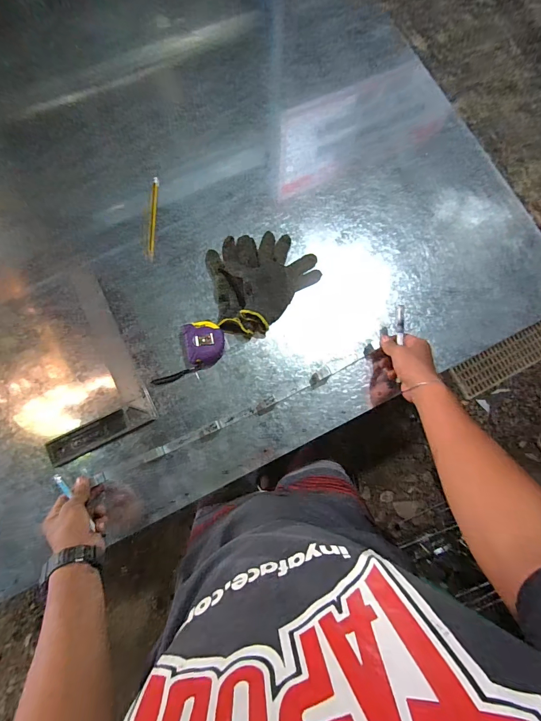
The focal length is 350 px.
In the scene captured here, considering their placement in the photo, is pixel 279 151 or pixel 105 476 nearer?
pixel 105 476

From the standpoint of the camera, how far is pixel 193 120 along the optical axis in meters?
0.739

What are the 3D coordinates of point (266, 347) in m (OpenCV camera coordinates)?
(-0.009, -0.024, 0.631)

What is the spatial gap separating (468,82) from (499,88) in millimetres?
70

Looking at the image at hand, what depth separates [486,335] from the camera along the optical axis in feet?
2.132

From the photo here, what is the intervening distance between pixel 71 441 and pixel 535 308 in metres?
0.870

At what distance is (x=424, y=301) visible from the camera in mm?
657

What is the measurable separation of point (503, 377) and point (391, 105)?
116.5cm

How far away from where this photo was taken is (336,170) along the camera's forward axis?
2.302ft

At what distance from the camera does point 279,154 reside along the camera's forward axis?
0.705 meters

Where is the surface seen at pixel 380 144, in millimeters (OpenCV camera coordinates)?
(223, -439, 712)

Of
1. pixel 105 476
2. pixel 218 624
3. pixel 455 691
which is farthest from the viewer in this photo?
pixel 105 476

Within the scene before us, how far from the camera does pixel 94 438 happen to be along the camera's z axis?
1.924 ft

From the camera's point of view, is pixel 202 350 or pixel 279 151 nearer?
pixel 202 350

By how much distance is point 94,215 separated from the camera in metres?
0.668

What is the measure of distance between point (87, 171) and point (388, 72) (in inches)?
26.24

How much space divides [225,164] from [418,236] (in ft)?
1.340

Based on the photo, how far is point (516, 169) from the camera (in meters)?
0.708

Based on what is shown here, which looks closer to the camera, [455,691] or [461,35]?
[455,691]

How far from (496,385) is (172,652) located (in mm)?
1524

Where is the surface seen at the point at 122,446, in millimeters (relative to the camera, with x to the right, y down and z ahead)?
(-256, 147, 588)

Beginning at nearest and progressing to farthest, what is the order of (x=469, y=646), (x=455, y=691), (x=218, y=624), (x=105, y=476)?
(x=455, y=691) < (x=469, y=646) < (x=218, y=624) < (x=105, y=476)

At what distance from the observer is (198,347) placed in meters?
0.591
